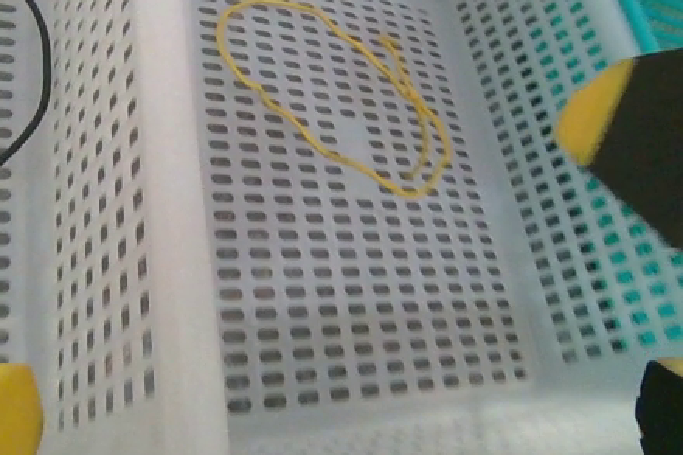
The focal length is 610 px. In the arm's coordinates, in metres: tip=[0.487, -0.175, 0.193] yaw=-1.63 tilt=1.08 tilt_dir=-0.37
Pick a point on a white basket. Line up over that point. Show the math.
White basket: at (433, 357)
Where the gripper would land: (203, 443)
Gap right in the image ≈ 0.144 m
Gap up in the image ≈ 0.058 m
Image right, in the arm's axes = (cos(yaw), sin(yaw)) = (cos(-1.63), sin(-1.63)) = (-0.059, -0.998)
Image up, in the arm's axes = (-sin(yaw), cos(yaw)) = (0.998, -0.059)
Move = gap right × image right + gap up × image up = 0.144 × (-0.059, -0.998) + 0.058 × (0.998, -0.059) = (0.049, -0.147) m
New position = tip + move = (0.487, -0.175) + (0.049, -0.147) = (0.536, -0.322) m
Distance to move = √(0.049² + (-0.147)²) = 0.155 m
Lined up before moving (within 0.02 m)? 0.155 ≥ 0.02, so no
